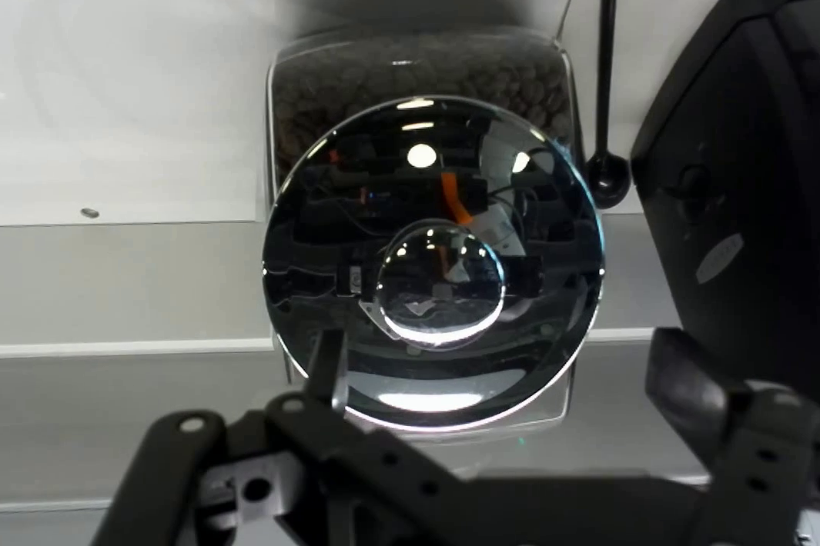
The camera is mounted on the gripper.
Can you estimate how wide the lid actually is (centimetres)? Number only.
12.4
